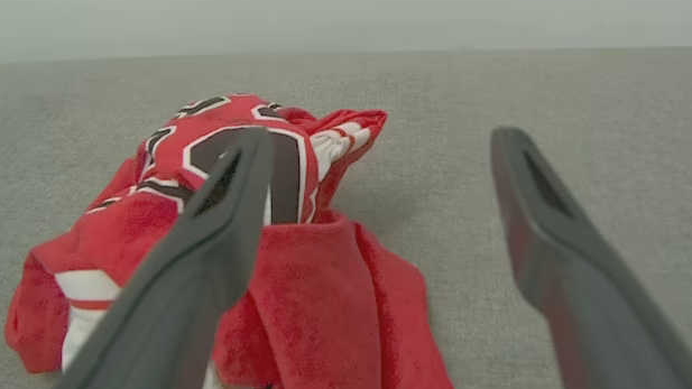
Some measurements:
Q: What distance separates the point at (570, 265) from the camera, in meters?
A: 0.077m
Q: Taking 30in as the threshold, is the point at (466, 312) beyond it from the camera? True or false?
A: false
